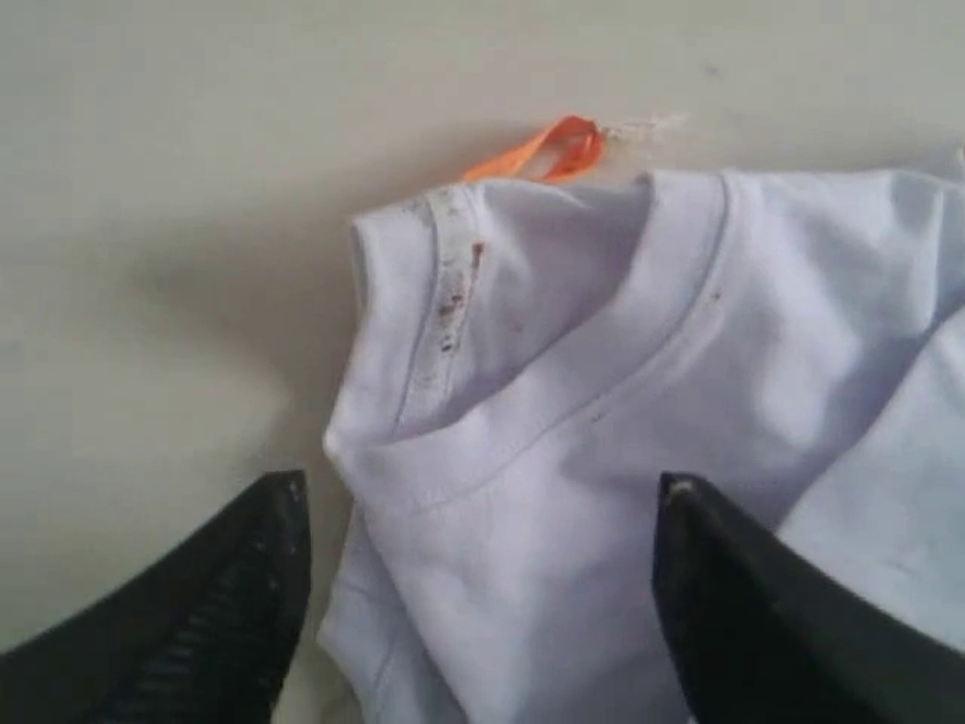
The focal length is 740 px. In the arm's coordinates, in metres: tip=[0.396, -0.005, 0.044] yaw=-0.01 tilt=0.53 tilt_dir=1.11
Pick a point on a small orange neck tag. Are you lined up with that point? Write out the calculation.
Small orange neck tag: at (581, 142)
Spot straight below the gripper: (438, 496)
Gap right in the picture ≈ 0.044 m
Gap up in the picture ≈ 0.093 m
Picture right, in the arm's axes = (cos(yaw), sin(yaw)) = (cos(-0.01), sin(-0.01)) = (1.000, -0.010)
Picture up, in the arm's axes = (-sin(yaw), cos(yaw)) = (0.010, 1.000)
Move = gap right · picture right + gap up · picture up = 0.044 · (1.000, -0.010) + 0.093 · (0.010, 1.000) = (0.045, 0.093) m
Target = tip + move = (0.396, -0.005) + (0.045, 0.093) = (0.441, 0.088) m
Distance to move = √(0.045² + 0.093²) = 0.103 m
Lined up (within 0.02 m)? 0.103 ≥ 0.02, so no
